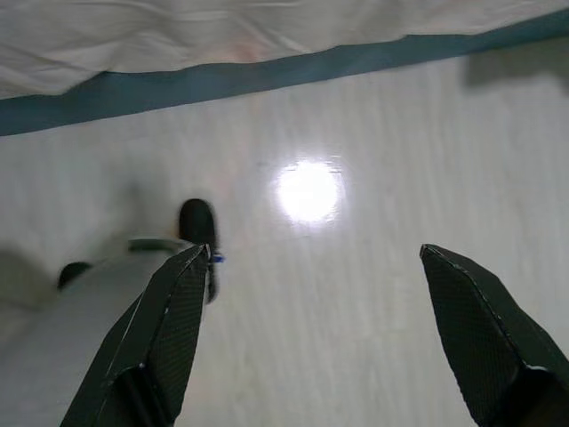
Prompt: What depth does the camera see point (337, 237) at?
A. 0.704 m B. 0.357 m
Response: A

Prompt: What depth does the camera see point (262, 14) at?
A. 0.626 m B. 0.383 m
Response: B

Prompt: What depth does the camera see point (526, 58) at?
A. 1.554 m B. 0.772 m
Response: B

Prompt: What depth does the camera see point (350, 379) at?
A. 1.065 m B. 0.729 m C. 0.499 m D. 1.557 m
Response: B

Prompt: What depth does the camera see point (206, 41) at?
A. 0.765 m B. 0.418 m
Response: B

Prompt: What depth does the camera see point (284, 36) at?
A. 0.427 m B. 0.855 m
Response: A

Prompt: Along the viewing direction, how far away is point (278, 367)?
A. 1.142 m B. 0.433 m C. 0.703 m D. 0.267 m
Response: C

